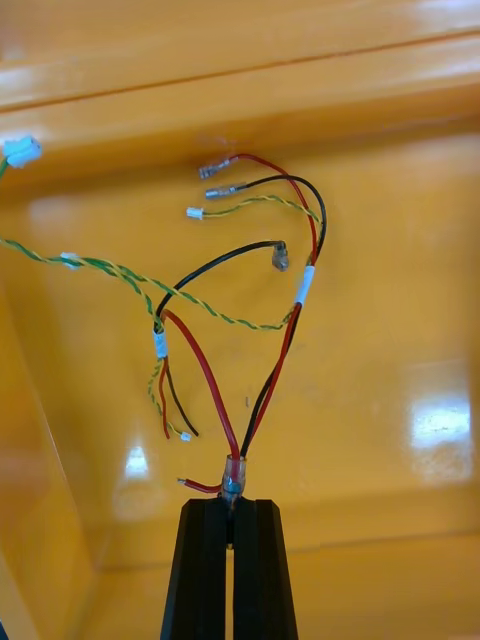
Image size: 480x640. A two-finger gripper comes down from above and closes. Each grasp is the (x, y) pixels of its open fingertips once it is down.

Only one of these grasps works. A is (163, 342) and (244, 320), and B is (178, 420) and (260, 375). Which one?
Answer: B

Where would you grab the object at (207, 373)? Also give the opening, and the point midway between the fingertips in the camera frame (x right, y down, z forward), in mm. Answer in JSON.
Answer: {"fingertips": [[179, 416], [250, 370]], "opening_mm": 48, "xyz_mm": [-9, 40, 213]}

